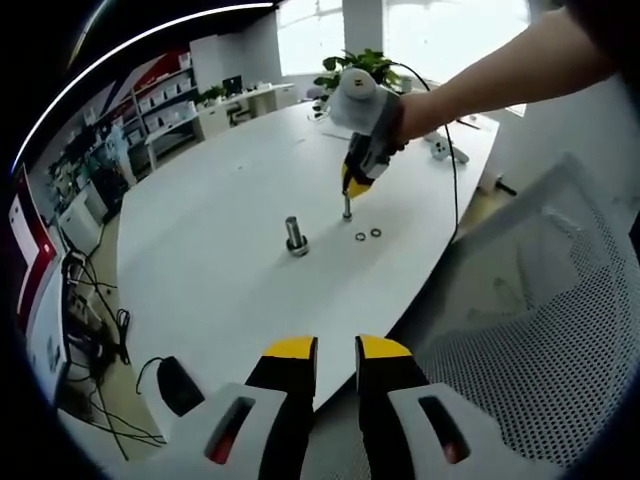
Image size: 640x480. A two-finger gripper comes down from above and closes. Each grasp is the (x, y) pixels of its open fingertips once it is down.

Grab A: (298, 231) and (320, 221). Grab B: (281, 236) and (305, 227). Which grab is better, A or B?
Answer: B

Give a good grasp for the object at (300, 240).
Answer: [[278, 241], [310, 229]]

